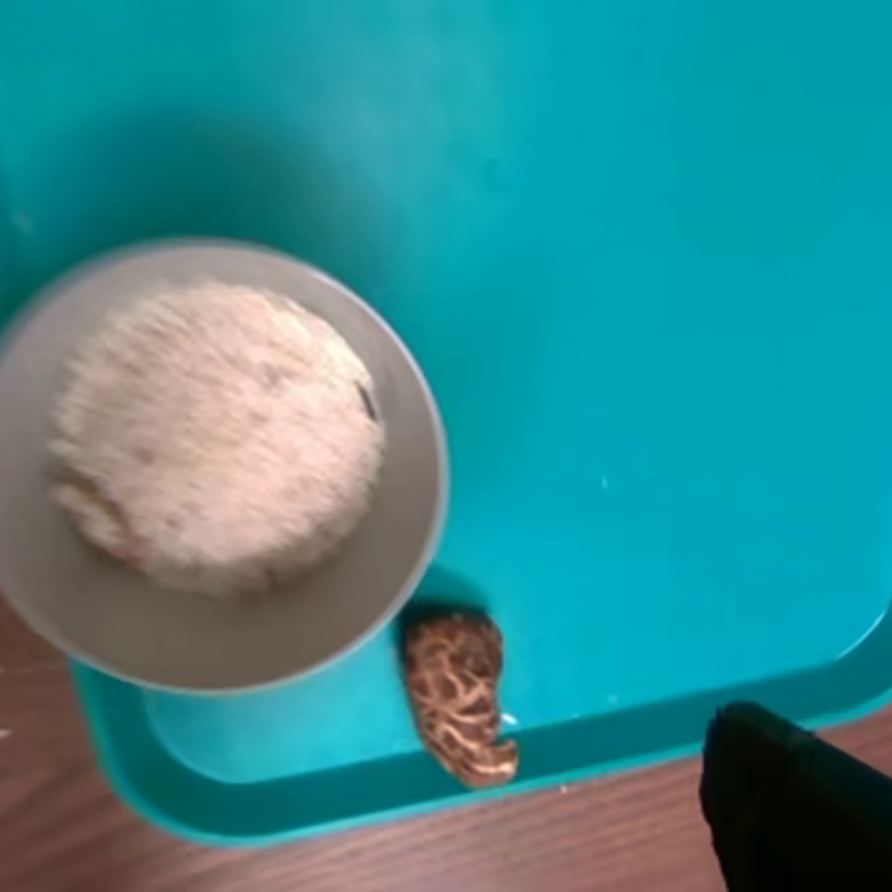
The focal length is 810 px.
For a robot that picked up the teal tray at column 650, row 199, which way would it carry it to reach the small white bowl at column 182, row 642, left or right in the frame? left
Would going 20 centimeters forward take the gripper's fingertips beyond the small white bowl at column 182, row 642? Yes or no? yes
Vertical direction only, in the image: which way is the teal tray at column 650, row 199 from the small white bowl at column 182, row 642, up or down? up
